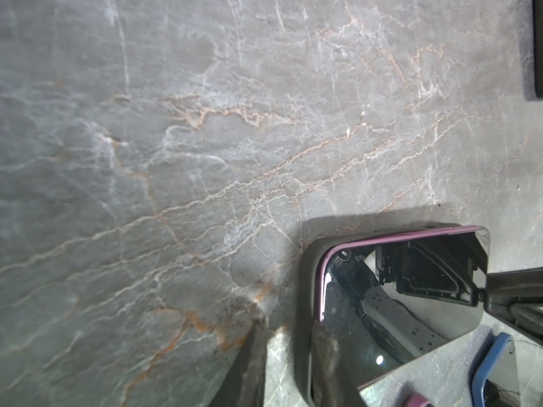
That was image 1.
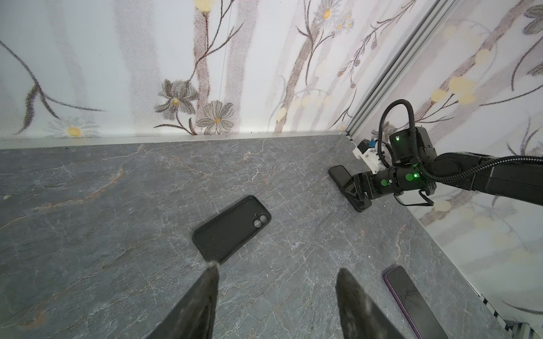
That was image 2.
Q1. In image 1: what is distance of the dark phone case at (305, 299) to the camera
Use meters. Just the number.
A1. 0.103

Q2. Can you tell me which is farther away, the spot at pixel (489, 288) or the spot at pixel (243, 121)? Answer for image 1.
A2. spot at pixel (489, 288)

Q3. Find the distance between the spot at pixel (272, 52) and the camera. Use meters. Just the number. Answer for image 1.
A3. 0.099

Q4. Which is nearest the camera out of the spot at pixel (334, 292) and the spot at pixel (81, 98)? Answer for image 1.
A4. spot at pixel (81, 98)

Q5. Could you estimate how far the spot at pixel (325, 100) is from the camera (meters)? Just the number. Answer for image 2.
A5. 0.677

